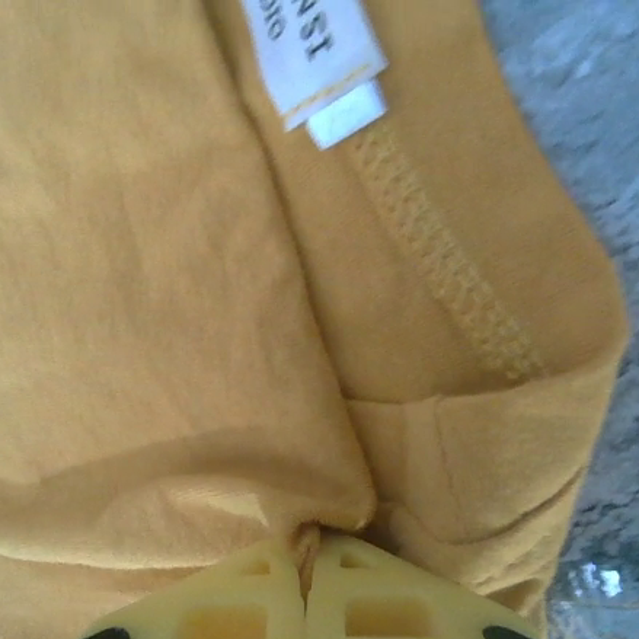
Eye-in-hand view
Considering only the image's vertical axis, the way the shirt at (x=50, y=291) lies from the white label at (x=320, y=58) is down.
The white label at (x=320, y=58) lies, in relation to the shirt at (x=50, y=291), on the right side of it in the image.
